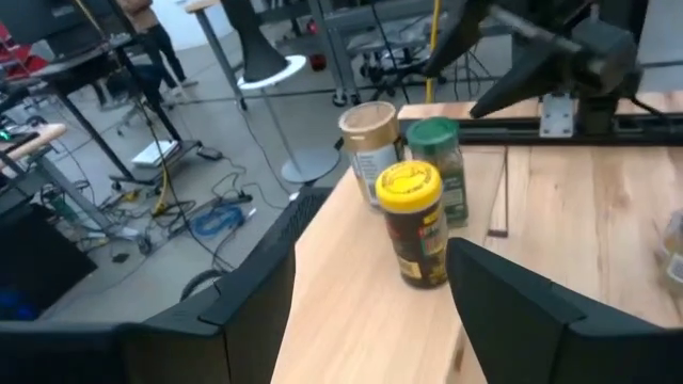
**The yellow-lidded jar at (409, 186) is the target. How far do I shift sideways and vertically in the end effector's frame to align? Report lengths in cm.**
It's 3.6 cm right and 2.3 cm down in the gripper's frame.

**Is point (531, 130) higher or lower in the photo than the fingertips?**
Point (531, 130) is higher in the photo.

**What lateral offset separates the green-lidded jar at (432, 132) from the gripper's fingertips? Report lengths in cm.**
I'd say 6.5 cm right.

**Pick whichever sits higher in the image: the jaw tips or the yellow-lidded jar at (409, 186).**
In the image, the yellow-lidded jar at (409, 186) appears higher than the jaw tips.

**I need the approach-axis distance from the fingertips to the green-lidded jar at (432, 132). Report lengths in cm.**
20.2 cm ahead.

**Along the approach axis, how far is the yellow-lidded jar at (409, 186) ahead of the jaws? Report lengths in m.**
About 0.139 m along the axis.

